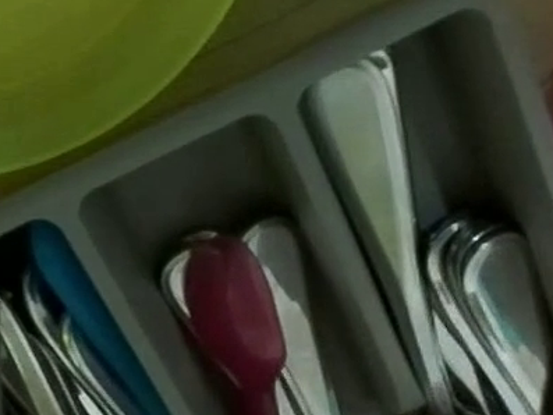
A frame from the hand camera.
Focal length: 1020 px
**Camera distance of the surface at x=346, y=18, in cm?**
~30.4 centimetres

**What's the z-distance of the surface at x=197, y=219 from the camera, in cm?**
~31.6 centimetres

**What distance separates the pink spoon at x=244, y=333 from the camera, in cm?**
~31.0 centimetres

